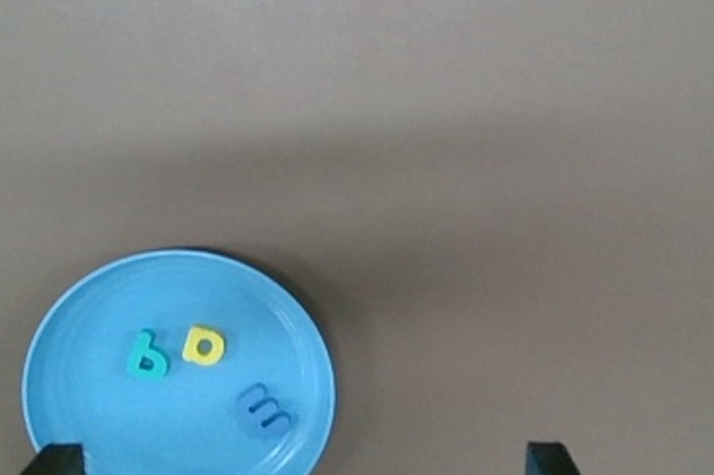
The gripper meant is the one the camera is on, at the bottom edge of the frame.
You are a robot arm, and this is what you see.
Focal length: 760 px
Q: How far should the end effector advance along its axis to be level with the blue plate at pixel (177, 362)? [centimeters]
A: 33 cm ahead.
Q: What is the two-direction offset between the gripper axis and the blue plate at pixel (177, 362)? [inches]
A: It's 4 in to the left and 4 in down in the gripper's frame.
